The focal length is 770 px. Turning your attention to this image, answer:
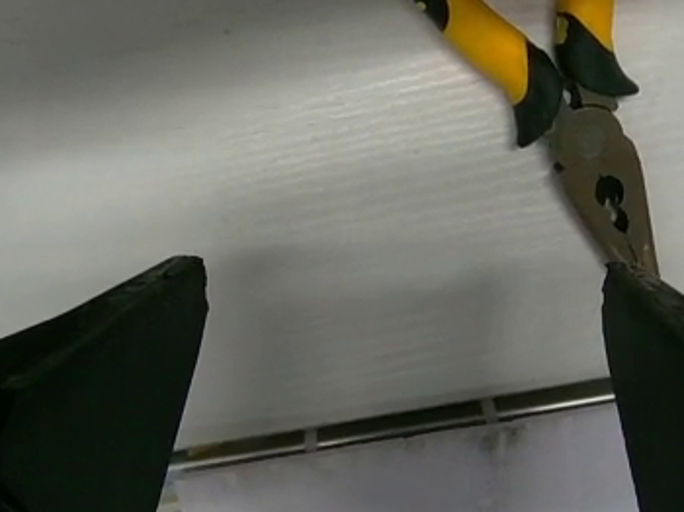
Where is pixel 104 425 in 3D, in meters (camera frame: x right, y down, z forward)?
(-0.032, 0.023, 0.111)

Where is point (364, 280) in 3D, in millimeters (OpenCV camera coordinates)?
(7, 7, 216)

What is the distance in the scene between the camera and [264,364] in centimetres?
22.5

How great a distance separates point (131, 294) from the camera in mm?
125

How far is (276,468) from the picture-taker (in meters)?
0.234

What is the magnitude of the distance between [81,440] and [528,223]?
139 millimetres

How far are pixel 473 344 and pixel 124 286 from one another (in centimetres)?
12.0

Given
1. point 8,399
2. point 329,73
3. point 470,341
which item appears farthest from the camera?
point 470,341

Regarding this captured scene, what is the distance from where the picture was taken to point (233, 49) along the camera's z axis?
0.644 feet

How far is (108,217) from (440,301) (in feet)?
0.305

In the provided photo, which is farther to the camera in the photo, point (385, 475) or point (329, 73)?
point (385, 475)

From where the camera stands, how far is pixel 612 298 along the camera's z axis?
0.135m

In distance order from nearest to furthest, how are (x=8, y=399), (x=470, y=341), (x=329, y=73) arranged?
(x=8, y=399), (x=329, y=73), (x=470, y=341)

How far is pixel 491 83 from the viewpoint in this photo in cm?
19.7

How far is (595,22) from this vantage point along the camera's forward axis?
18.1 centimetres

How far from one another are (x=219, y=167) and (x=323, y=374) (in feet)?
0.217

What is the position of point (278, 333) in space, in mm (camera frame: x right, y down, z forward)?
(-17, 21, 222)

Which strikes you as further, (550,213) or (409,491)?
(409,491)

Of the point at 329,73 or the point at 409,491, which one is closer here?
the point at 329,73

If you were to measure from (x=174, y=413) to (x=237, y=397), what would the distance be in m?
0.090

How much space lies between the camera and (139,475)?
124mm

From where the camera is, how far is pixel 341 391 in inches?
8.96

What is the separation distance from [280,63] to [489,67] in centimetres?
5.4
